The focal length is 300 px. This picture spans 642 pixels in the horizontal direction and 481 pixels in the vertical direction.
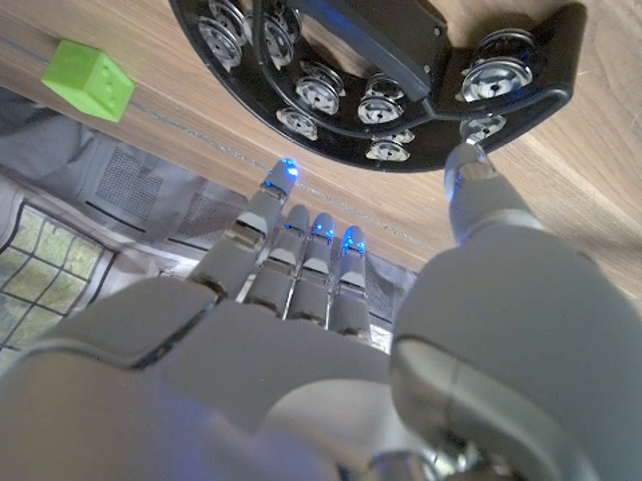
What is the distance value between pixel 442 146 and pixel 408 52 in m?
0.099

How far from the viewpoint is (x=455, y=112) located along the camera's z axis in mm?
183

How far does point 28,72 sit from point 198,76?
1.227ft

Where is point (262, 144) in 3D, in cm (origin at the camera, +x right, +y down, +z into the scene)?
(-8.4, -12.8, 44.2)

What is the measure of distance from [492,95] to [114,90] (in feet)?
1.385

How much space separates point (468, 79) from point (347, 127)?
3.92 inches

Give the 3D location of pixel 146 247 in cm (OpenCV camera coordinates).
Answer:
(-38.8, 1.6, 68.1)

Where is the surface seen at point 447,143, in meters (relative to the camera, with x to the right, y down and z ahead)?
(0.104, -0.073, 0.242)

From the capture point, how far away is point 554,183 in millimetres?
285

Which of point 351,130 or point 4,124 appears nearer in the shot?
point 351,130

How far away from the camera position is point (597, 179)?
0.848 ft

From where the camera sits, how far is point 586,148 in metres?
0.232

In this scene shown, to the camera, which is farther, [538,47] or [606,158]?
[606,158]

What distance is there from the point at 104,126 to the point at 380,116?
0.629 m

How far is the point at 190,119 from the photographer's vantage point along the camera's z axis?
1.464ft

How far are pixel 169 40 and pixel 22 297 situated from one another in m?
0.558

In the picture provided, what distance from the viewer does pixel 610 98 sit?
7.37 inches

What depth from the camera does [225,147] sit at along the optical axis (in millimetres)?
505

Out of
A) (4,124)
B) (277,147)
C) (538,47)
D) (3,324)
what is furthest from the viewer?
(4,124)

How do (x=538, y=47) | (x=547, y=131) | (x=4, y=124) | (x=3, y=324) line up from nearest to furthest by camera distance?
1. (x=538, y=47)
2. (x=547, y=131)
3. (x=3, y=324)
4. (x=4, y=124)

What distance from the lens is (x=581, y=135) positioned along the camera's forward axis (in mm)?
222

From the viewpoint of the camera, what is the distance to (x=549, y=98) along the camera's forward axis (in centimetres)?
15.3

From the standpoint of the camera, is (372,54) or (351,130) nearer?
(372,54)
